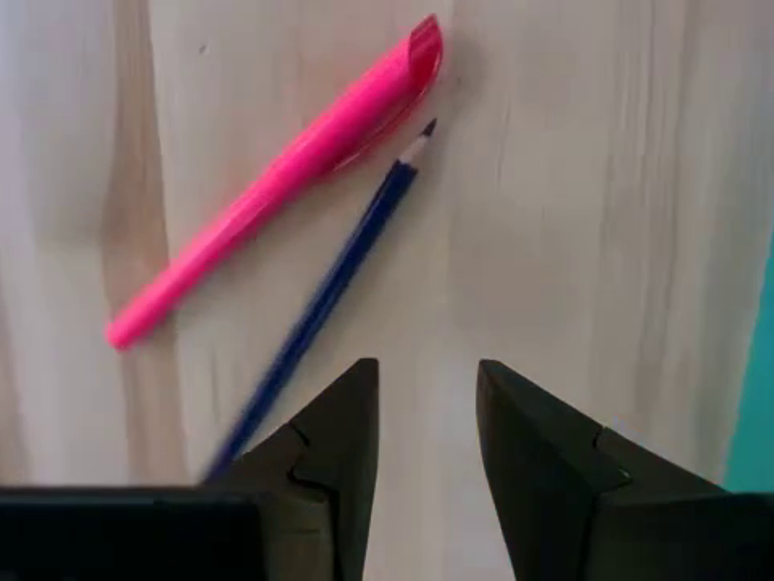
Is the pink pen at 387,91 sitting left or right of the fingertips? Left
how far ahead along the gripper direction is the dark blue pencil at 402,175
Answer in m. 0.061 m
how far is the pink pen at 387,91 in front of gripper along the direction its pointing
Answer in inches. 2.4 in
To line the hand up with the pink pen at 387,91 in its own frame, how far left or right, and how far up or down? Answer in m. Left 0.011 m / up 0.059 m
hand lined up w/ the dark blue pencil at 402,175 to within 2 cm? No
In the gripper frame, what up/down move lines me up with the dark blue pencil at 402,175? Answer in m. Up 0.036 m
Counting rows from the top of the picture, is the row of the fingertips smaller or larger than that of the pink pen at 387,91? Larger
